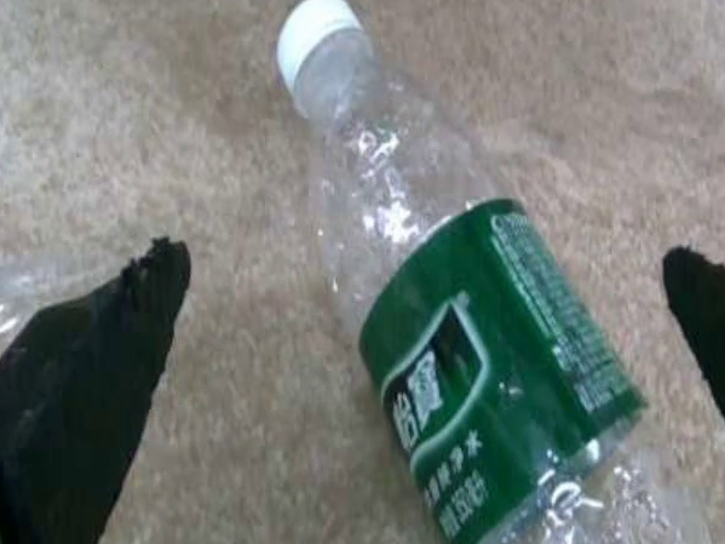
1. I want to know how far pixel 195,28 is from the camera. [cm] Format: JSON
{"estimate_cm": 25}
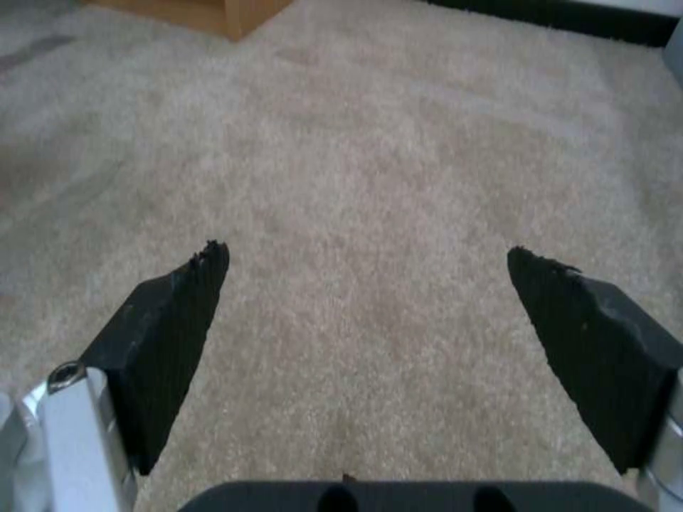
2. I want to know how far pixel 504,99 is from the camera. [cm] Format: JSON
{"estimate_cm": 59}
